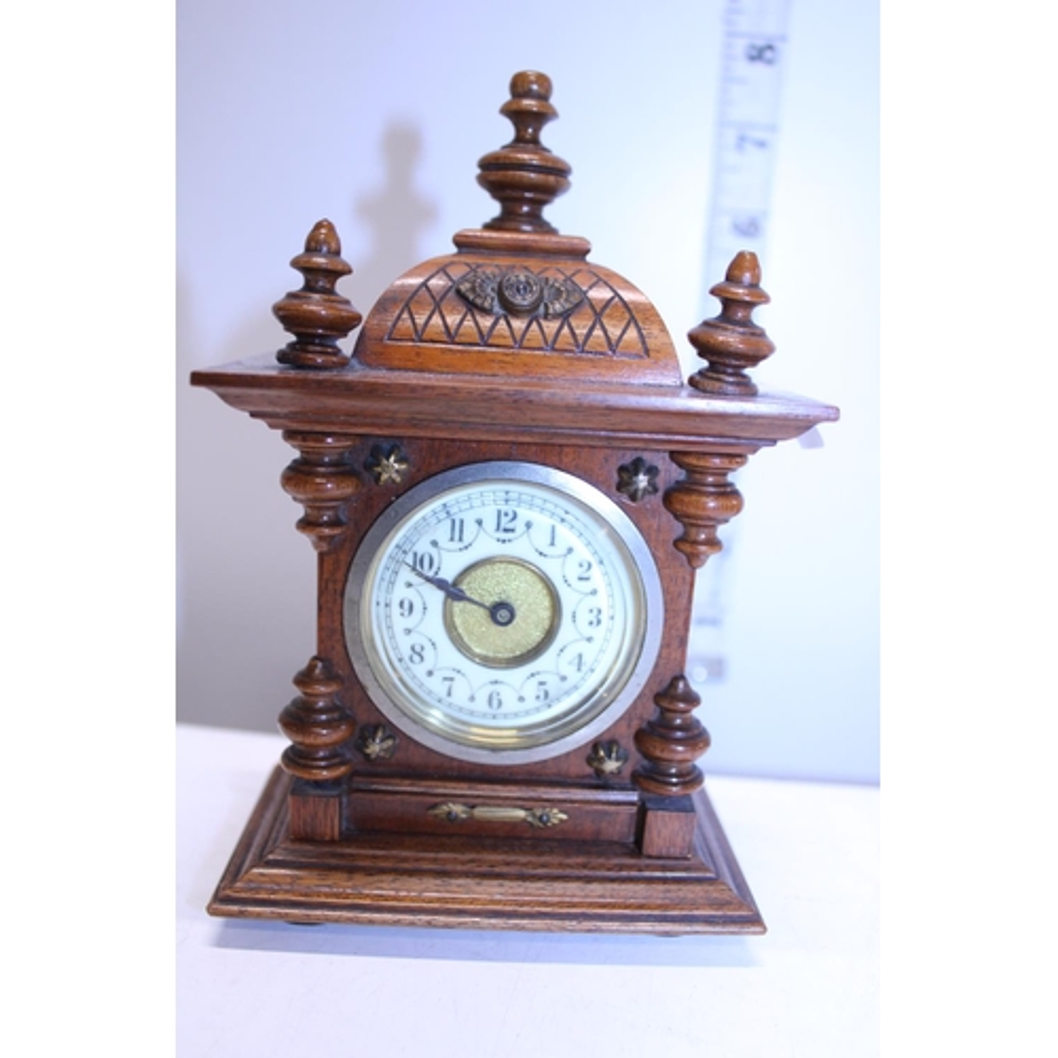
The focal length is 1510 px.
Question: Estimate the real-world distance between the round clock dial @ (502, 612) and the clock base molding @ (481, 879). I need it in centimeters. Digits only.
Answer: 7.1

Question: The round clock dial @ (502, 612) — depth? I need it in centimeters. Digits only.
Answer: 40.3

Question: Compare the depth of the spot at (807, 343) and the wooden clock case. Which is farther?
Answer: spot at (807, 343)

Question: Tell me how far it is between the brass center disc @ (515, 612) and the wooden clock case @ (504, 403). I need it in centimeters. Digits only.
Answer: 6.3

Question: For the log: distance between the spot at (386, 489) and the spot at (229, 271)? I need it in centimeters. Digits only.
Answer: 14.0

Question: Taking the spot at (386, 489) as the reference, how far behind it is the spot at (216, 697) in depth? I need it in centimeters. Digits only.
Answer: 14.2

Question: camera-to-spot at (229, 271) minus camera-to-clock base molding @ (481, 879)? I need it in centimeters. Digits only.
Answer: 9.9

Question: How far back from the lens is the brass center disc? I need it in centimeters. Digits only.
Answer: 40.4

